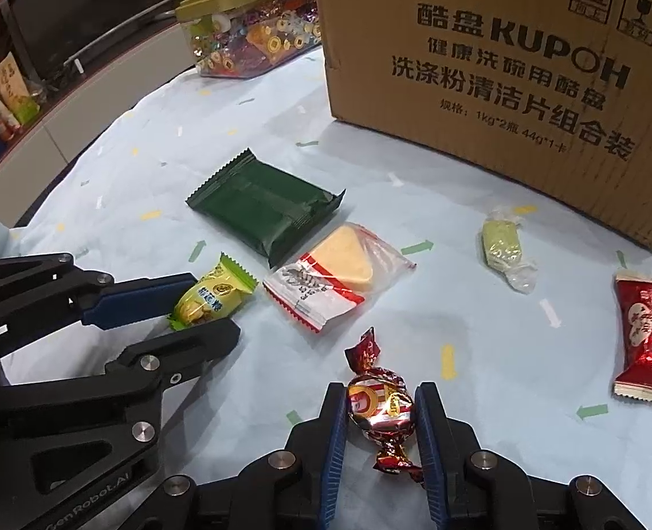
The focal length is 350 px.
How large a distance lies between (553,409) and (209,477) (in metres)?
0.141

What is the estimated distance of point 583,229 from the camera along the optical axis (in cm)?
15.5

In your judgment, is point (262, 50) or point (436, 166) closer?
point (436, 166)

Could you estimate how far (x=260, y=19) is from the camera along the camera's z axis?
289mm

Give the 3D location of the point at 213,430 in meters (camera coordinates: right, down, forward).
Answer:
(-0.049, 0.066, 0.130)

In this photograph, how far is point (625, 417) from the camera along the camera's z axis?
0.096 metres

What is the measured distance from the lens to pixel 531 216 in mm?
165

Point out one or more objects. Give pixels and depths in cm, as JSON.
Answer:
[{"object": "red foil twist candy", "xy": [382, 408], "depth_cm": 10.4}]

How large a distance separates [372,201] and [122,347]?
0.511 ft

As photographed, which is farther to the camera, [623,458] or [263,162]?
[263,162]

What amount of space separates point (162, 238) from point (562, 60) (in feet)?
0.765

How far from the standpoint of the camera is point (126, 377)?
96mm

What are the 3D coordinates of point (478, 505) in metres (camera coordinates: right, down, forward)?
(0.030, 0.050, 0.056)

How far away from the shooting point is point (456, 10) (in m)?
0.126

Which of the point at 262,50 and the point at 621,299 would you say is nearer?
the point at 621,299

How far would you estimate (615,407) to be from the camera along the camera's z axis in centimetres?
10.0

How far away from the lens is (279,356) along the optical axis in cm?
14.5

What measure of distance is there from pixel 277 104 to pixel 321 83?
4.7 cm
